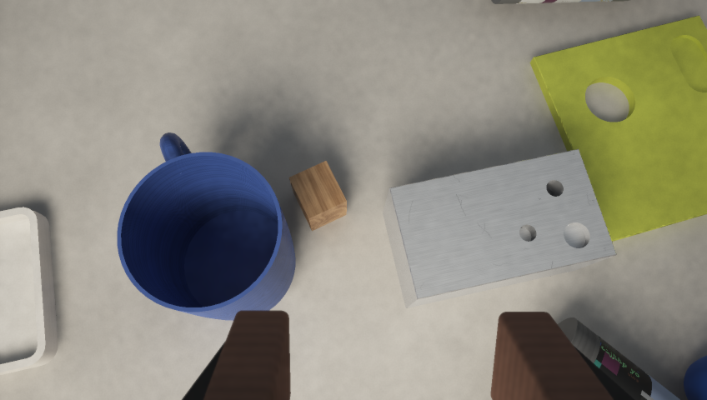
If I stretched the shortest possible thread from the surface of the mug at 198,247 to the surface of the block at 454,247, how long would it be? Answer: Approximately 6.0 centimeters
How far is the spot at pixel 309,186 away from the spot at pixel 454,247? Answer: Approximately 9.5 centimeters
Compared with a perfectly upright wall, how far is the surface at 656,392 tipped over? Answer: Approximately 51 deg
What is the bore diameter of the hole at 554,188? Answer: Approximately 1.0 centimeters
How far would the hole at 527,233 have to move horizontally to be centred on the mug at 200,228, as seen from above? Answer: Approximately 17.0 centimeters
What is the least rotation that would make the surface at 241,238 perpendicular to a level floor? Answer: Approximately 90 deg
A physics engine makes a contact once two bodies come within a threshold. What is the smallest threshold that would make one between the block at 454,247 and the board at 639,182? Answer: Approximately 2.3 centimeters
